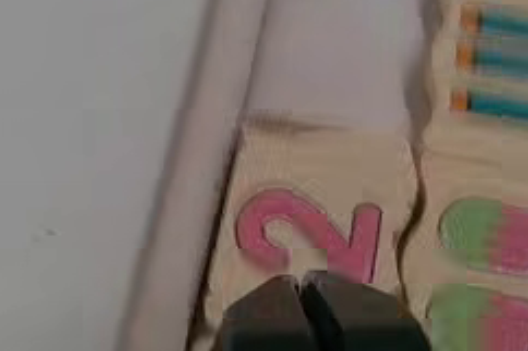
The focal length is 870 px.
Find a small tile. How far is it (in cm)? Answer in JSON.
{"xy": [321, 197], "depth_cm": 13.0}
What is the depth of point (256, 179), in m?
0.131
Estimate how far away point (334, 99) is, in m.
0.138
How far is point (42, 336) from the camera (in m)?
0.124
